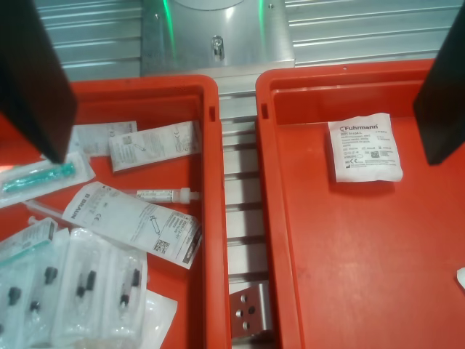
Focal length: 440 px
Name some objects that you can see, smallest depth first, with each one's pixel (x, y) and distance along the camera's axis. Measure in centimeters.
clear blister pack: [78, 313]; 37.9 cm
clear blister pack: [41, 304]; 38.8 cm
clear blister pack: [124, 308]; 39.3 cm
metal bracket: [250, 310]; 41.0 cm
clear blister pack: [16, 279]; 42.1 cm
red plastic bin: [200, 291]; 44.2 cm
white Fuhrmann packet: [174, 236]; 44.9 cm
red plastic bin: [374, 265]; 45.1 cm
white Fuhrmann packet: [365, 149]; 48.6 cm
clear blister pack: [19, 184]; 49.7 cm
white Fuhrmann packet: [169, 142]; 51.9 cm
white Fuhrmann packet: [93, 139]; 52.4 cm
metal bracket: [217, 41]; 60.6 cm
metal base plate: [176, 38]; 61.7 cm

